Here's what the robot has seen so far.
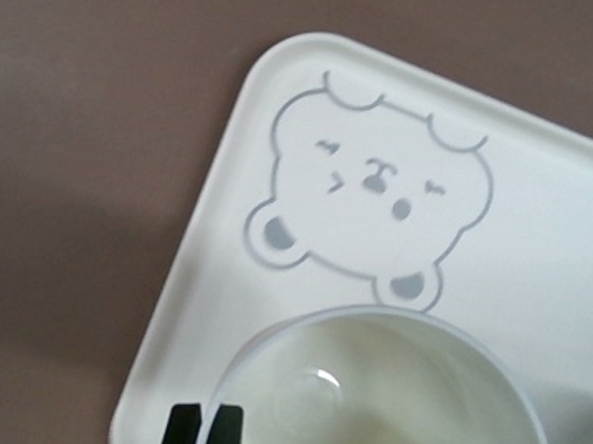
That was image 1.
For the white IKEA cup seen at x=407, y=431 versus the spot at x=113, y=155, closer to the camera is the white IKEA cup seen at x=407, y=431.
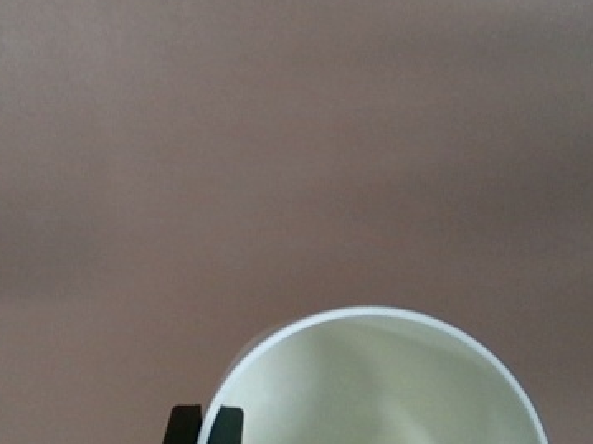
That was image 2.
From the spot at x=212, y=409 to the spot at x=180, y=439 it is 1.0 centimetres.
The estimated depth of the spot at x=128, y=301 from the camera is 48.3 centimetres.
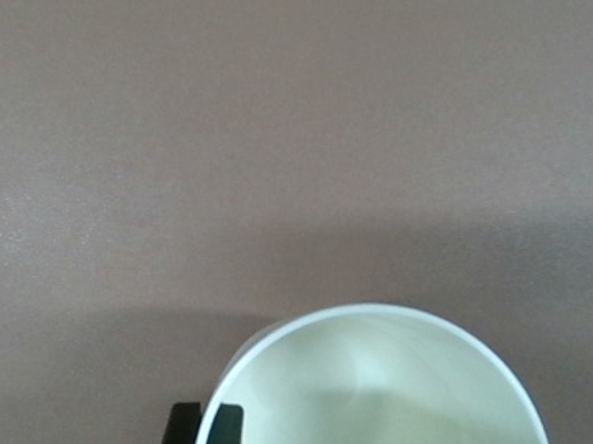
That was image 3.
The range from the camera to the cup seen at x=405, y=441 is 19.2 centimetres.
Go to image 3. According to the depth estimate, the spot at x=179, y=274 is 23.1 centimetres from the camera.
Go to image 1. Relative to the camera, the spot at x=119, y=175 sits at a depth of 28.3 centimetres.
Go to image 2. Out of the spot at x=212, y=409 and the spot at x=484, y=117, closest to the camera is the spot at x=212, y=409.
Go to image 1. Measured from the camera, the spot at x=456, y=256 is 29.5 centimetres away.
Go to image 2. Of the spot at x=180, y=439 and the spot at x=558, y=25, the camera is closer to the spot at x=180, y=439.
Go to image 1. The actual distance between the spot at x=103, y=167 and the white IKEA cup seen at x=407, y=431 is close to 17.3 centimetres.
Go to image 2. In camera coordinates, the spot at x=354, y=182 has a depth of 46.6 centimetres.
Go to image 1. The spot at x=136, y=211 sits 28.5 centimetres from the camera.
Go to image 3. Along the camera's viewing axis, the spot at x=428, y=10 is 24.2 centimetres out.
